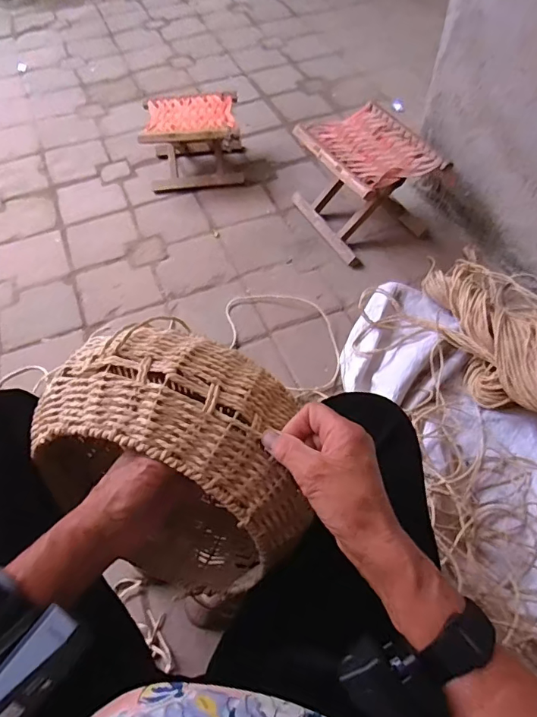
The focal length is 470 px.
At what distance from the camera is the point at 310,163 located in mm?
1520

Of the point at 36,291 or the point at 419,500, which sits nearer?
the point at 419,500

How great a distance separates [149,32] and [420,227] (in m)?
1.751

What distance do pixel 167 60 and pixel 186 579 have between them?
83.10 inches

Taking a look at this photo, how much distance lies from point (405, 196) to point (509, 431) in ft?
2.686

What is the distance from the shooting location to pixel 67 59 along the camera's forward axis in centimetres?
200.2

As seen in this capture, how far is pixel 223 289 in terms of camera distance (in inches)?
48.01

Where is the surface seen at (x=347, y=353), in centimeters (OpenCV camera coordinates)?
(18.2, -1.1, 108.1)

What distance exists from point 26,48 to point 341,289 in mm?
1957

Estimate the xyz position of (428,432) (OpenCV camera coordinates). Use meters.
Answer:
(0.326, 0.150, 0.948)

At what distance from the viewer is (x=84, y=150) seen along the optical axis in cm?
162.5

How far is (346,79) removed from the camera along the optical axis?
6.121 ft

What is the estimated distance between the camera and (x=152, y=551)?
61.7cm

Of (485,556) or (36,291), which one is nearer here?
(485,556)

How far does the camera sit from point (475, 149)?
1203 millimetres

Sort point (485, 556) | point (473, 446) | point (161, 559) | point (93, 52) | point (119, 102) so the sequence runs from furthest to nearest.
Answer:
point (93, 52) → point (119, 102) → point (473, 446) → point (485, 556) → point (161, 559)

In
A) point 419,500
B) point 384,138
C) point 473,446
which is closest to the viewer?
point 419,500

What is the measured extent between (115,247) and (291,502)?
3.716 ft

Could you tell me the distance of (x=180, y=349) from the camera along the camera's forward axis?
40.9 centimetres

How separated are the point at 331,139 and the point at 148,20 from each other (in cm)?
169.5

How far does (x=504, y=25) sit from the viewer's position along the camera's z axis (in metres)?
0.992

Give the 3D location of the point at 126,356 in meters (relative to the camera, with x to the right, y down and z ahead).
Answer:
(-0.123, -0.002, 0.402)

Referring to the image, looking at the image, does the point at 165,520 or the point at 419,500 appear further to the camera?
the point at 165,520
